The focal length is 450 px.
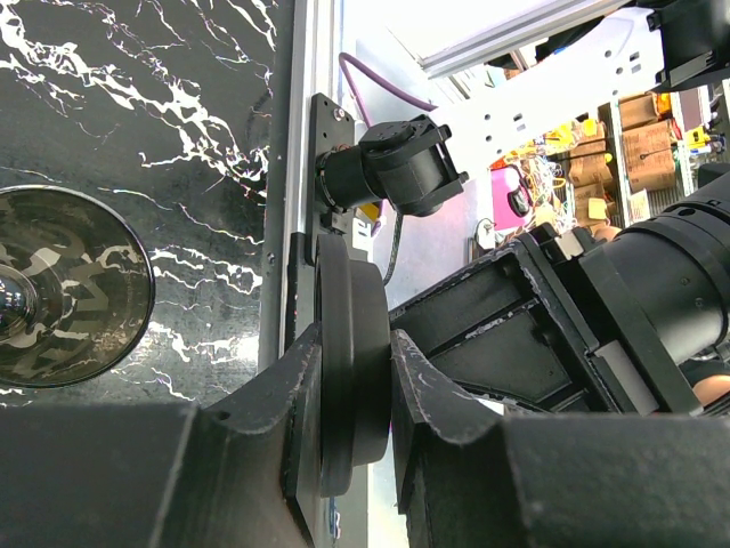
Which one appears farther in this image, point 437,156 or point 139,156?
point 437,156

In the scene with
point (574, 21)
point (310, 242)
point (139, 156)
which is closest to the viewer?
point (139, 156)

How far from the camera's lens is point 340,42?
55.9cm

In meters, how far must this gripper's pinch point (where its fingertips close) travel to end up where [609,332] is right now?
0.094

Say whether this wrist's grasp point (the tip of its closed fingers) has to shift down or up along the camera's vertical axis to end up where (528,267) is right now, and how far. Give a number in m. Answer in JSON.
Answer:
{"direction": "up", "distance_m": 0.023}

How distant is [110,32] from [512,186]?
248.5cm

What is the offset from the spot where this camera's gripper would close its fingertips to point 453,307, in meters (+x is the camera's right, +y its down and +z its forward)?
(0.037, -0.007, 0.033)

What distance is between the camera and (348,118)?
1.769ft

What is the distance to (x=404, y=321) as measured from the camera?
0.184 m

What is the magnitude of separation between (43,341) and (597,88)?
457 mm

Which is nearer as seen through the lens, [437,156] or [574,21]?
[437,156]

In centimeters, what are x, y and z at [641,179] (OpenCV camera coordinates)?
(206.1, -73.7, 330.2)

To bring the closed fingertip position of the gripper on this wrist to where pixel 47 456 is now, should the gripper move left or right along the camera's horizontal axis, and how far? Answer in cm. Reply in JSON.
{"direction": "left", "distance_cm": 2.1}

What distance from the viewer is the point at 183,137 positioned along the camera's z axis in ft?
1.180

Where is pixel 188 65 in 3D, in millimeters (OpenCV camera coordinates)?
(-150, -179, 372)

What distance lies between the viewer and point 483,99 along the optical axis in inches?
15.73

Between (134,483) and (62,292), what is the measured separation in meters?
0.301

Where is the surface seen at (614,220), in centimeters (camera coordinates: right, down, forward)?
(191.0, -44.2, 340.7)

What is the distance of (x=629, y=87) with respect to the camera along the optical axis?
37.8cm

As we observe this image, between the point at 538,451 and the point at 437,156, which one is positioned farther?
the point at 437,156

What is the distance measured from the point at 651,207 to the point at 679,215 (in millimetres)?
3838

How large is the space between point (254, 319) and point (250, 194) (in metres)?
0.115

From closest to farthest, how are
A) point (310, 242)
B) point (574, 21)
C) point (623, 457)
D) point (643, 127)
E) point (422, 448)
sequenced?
1. point (623, 457)
2. point (422, 448)
3. point (310, 242)
4. point (574, 21)
5. point (643, 127)

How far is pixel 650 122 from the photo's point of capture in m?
3.270

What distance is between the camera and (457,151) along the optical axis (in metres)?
0.411

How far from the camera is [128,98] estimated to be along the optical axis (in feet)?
1.068

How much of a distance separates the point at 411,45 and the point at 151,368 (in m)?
0.635
